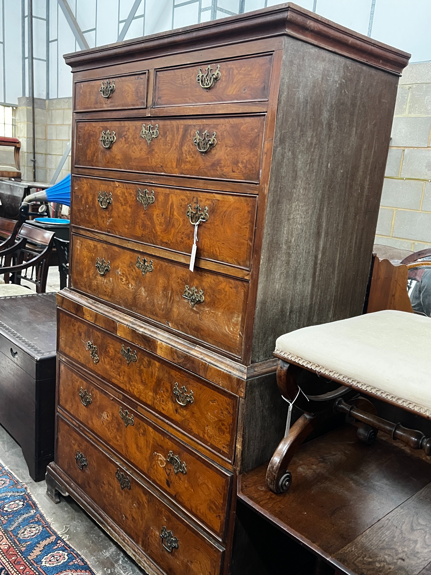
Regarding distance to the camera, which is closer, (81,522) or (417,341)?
(417,341)

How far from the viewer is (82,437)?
2059 millimetres

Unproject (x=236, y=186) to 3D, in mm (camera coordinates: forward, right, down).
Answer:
(1324, 58, -274)

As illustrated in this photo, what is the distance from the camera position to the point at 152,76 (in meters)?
1.56

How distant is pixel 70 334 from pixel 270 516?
1170 mm

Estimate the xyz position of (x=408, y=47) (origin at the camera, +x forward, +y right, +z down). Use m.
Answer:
(3.46, 1.37, -1.71)

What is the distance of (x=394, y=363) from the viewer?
107 centimetres

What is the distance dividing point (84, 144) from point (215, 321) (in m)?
0.97

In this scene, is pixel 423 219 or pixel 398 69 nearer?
pixel 398 69

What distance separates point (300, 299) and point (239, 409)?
0.37 metres

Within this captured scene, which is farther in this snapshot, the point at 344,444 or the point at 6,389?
the point at 6,389

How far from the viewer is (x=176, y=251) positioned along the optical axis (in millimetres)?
1531

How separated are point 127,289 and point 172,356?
36 centimetres

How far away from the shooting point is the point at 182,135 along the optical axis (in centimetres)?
147

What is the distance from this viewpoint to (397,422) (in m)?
1.76

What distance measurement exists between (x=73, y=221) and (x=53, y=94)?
7672 millimetres

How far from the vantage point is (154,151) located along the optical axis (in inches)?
62.4

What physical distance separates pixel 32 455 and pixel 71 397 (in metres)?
0.50

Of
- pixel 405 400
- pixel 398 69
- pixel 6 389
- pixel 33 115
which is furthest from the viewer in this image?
pixel 33 115

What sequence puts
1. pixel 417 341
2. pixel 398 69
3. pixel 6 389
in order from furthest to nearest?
pixel 6 389
pixel 398 69
pixel 417 341

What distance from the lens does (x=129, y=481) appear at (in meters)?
1.80

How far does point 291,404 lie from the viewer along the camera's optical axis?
1.35m

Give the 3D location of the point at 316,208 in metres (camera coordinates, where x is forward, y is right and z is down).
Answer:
(1.41, 0.29, -0.23)
